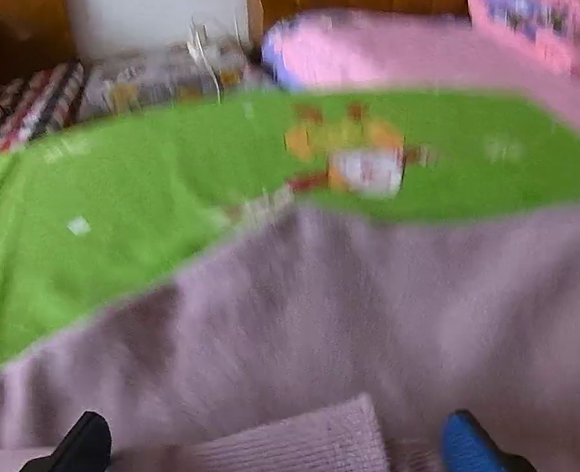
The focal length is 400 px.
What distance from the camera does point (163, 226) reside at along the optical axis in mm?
220

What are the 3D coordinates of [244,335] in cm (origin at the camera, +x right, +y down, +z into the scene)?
(-1.7, 3.8, 14.9)

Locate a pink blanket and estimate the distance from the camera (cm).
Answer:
(411, 51), 87.4 cm

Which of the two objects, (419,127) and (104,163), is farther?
(419,127)

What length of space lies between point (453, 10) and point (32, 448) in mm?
1722

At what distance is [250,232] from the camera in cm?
18.3

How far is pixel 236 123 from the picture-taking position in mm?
320

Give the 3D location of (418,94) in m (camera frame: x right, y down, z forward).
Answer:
(0.134, -0.153, 0.395)

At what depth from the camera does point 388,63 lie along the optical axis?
0.783 metres

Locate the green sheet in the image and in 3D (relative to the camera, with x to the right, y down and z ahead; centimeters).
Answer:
(52,214), at (-15.6, -2.0, 23.4)

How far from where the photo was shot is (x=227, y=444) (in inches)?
3.82

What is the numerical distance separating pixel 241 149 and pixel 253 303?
15.9cm

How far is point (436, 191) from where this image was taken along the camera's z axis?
25.3 centimetres

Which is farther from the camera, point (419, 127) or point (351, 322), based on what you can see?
point (419, 127)

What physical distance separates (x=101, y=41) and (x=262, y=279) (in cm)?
140.6

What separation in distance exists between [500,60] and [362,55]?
1.445 feet

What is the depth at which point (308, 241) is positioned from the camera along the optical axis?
183 millimetres

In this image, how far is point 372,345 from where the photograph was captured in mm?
152

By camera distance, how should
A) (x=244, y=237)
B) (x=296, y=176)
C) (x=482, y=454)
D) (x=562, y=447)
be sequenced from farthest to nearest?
(x=296, y=176) → (x=244, y=237) → (x=562, y=447) → (x=482, y=454)
